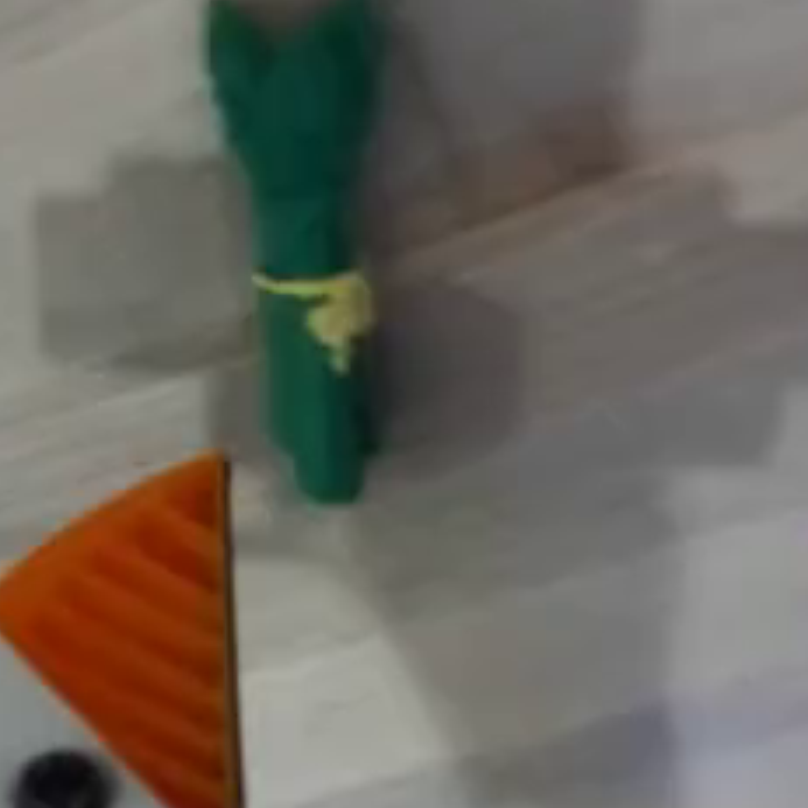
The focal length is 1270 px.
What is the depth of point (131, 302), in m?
0.279
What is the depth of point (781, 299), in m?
0.273
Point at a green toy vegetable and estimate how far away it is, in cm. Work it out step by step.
Location: (295, 82)
Opposite edges: (293, 29), (293, 477)
Size in the image = 477 - 29 = 448 px
Physical size ~ 9.0 cm
Depth = focal length * physical size / size in the image = 1270 * 9.0 / 448 = 25.5 cm
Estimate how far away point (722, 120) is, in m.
0.260
